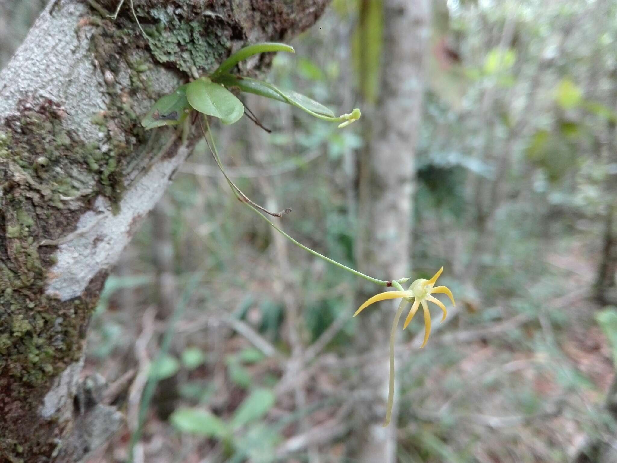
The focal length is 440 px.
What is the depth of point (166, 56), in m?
0.180
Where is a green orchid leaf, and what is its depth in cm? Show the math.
Location: (274, 94)
Opposite edges: (219, 76), (333, 113)
Span in pixels = √((333 − 219)² + (113 − 76)²) = 120 px
Real span ≈ 5.3 cm
Depth = focal length × real span / span in pixels = 440 × 5.3 / 120 = 19.4 cm
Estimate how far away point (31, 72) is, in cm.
16.9
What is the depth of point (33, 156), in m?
0.168
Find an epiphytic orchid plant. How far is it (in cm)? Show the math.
Location: (230, 110)
Opposite edges: (203, 76), (428, 336)
Span in pixels = √((428 − 203)² + (336 − 76)²) = 344 px
Real span ≈ 14.3 cm
Depth = focal length × real span / span in pixels = 440 × 14.3 / 344 = 18.3 cm
